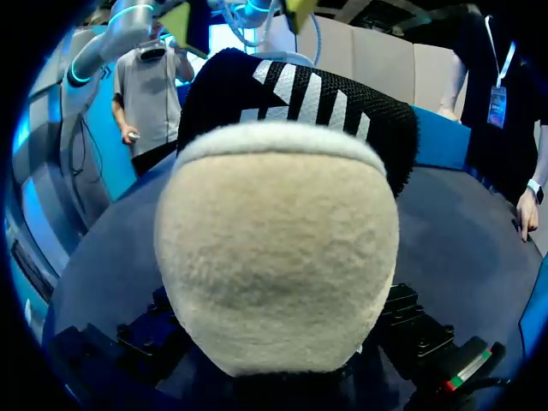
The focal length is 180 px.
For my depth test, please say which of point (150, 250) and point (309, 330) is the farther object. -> point (150, 250)
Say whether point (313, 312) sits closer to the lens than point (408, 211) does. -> yep
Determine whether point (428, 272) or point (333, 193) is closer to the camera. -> point (333, 193)
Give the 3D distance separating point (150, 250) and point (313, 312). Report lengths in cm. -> ~20 cm
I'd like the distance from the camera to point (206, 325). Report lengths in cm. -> ~4 cm
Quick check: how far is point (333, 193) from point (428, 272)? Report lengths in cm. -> ~16 cm
